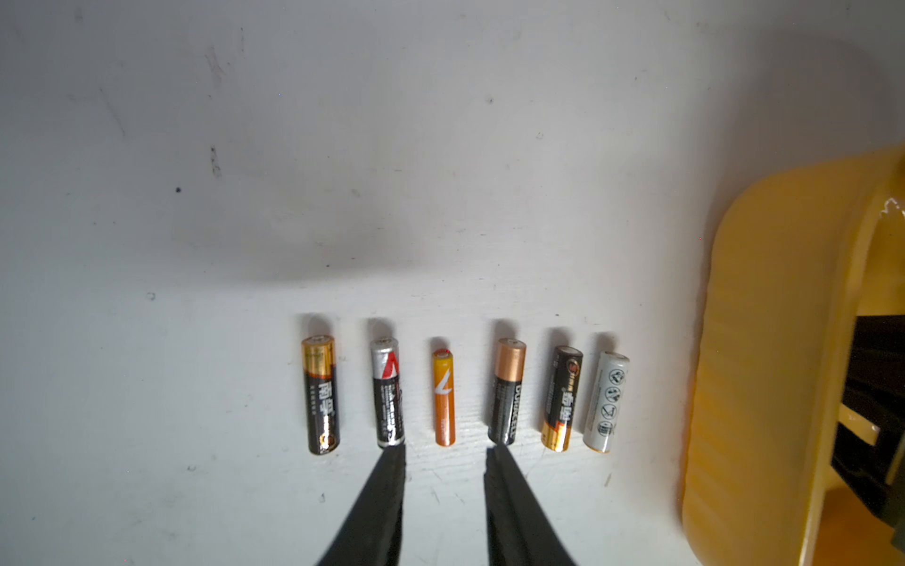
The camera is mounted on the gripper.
gripper to the black-and-copper battery at (318, 354): go left or go right? Reply in plain English.
Answer:
left
Quick sanity check: is the silver battery at (608, 390) closer than 0.05 metres to the end effector tips? Answer yes or no.
Answer:
No.
Before grasping the copper-and-black battery at (510, 348), does the gripper need to go left? Answer yes or no.
Answer:
No.
